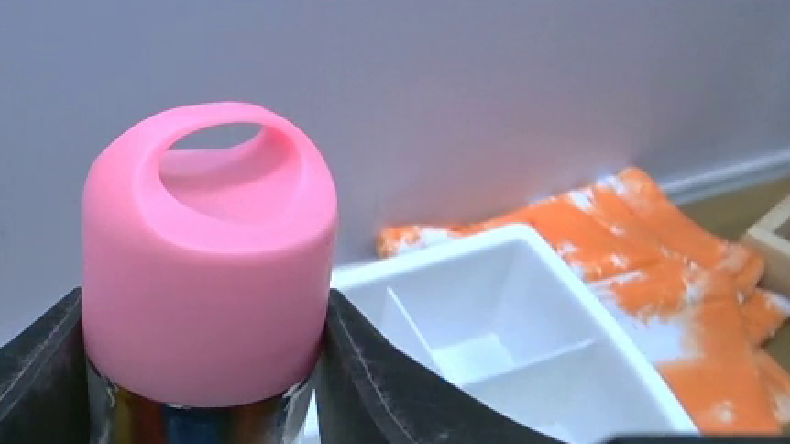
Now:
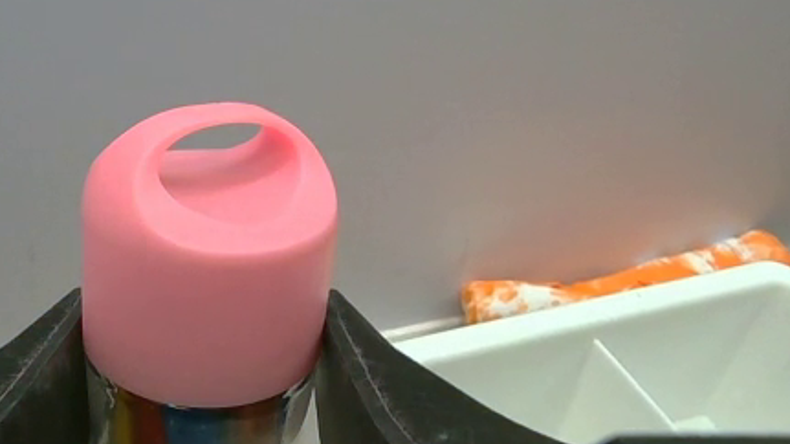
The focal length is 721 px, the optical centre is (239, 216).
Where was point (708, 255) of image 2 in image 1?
[589, 193]
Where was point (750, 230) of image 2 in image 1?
[626, 168]
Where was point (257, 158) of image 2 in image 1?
moved
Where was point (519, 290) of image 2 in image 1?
[422, 234]
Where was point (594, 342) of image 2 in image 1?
[387, 290]
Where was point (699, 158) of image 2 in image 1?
[572, 111]
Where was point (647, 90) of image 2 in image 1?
[518, 59]
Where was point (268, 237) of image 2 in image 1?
moved
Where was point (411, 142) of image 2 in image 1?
[316, 118]
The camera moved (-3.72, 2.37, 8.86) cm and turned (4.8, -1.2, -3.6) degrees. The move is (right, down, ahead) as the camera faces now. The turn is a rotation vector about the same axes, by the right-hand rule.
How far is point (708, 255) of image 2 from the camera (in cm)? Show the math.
Same point in image 1: (589, 193)
Lens distortion: small
Without the rotation = (589, 193) rotated by (-4.8, 1.2, 3.6) degrees = (607, 276)
Disparity in x = 607 - 708 = -101 px
Pixels from centre = 607 - 239 = 368 px
Depth = (focal length · move right - pixels from centre · move ahead) / disparity = (721 · (-3.72) - 368 · 8.86) / (-101) = (-2682.12 - 3260.48) / (-101) = -5942.6 / (-101) = 58.8 cm
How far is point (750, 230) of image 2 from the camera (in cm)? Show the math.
Same point in image 1: (626, 168)
Lens distortion: small
Without the rotation = (626, 168) rotated by (-4.8, 1.2, 3.6) degrees = (646, 253)
Disparity in x = 646 - 750 = -104 px
Pixels from centre = 646 - 239 = 407 px
Depth = (focal length · move right - pixels from centre · move ahead) / disparity = (721 · (-3.72) - 407 · 8.86) / (-104) = (-2682.12 - 3606.02) / (-104) = -6288.14 / (-104) = 60.5 cm
